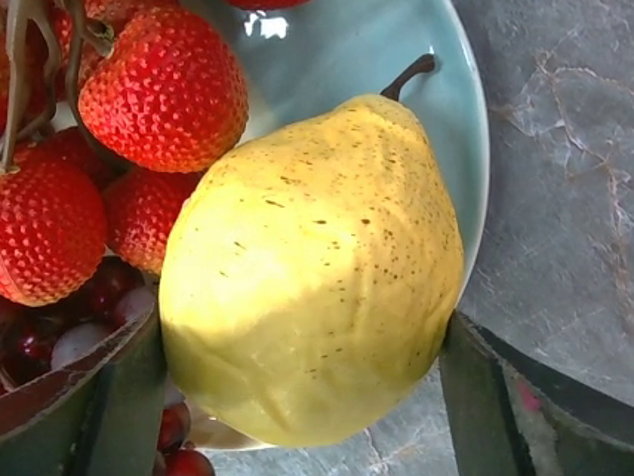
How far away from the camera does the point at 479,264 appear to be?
0.606 ft

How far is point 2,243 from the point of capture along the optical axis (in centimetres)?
13.5

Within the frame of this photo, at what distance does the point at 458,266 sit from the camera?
13.8 centimetres

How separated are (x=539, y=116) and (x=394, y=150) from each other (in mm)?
60

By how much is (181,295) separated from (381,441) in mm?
119

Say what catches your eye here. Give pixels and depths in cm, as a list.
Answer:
- glossy pale plate (390, 21): 16.3 cm
- yellow fruit (316, 273): 11.7 cm

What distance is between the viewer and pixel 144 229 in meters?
0.158

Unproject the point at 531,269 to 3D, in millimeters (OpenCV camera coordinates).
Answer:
(67, 10, 181)

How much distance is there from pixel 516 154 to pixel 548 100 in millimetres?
18

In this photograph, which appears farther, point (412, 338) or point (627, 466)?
point (412, 338)

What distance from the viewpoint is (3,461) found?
0.219 feet

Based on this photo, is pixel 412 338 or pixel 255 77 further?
pixel 255 77

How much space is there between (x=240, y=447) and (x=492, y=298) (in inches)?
4.12

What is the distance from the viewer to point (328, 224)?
0.391 feet

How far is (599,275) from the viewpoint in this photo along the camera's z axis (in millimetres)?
176

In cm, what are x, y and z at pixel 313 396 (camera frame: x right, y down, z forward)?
(-0.1, 3.3, 12.1)

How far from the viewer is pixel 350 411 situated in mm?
125

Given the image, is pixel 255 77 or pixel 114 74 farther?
pixel 255 77
